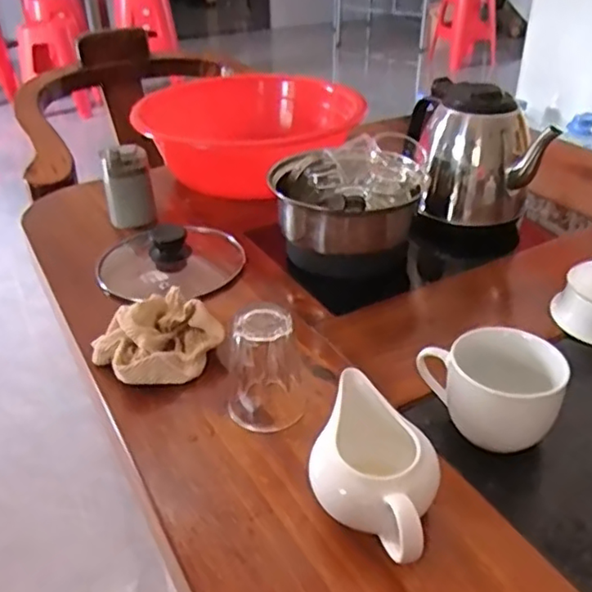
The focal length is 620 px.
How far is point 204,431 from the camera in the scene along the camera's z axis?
46.5 cm

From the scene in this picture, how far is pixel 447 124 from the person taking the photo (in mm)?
687

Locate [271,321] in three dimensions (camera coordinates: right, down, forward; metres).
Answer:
(-0.018, 0.018, 0.445)

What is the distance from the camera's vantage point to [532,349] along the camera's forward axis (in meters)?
0.425

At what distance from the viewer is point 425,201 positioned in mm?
726

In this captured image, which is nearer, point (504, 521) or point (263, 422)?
point (504, 521)

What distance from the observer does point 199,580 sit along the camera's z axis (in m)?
0.364

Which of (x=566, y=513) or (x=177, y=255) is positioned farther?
(x=177, y=255)

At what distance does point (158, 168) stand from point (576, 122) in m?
1.424

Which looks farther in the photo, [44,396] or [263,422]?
[44,396]

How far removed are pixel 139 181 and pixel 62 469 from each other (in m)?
0.837

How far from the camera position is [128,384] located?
0.510m

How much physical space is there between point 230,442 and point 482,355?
0.624 feet

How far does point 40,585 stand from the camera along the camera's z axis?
1109 mm

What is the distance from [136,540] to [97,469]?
22.2 cm

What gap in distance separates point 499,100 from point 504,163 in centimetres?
6.7

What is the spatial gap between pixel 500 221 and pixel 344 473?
43.4cm

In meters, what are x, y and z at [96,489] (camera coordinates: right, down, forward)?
(-0.411, 0.397, 1.284)

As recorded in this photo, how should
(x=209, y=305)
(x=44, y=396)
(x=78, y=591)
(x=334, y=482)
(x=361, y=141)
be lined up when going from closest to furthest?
(x=334, y=482), (x=209, y=305), (x=361, y=141), (x=78, y=591), (x=44, y=396)

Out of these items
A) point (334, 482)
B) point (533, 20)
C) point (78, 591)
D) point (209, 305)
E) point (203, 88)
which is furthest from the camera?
point (533, 20)

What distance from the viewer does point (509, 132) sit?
2.220 feet

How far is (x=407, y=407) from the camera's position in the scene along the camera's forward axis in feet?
1.589

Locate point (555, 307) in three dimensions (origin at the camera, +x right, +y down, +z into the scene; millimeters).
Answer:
(242, 11, 583)
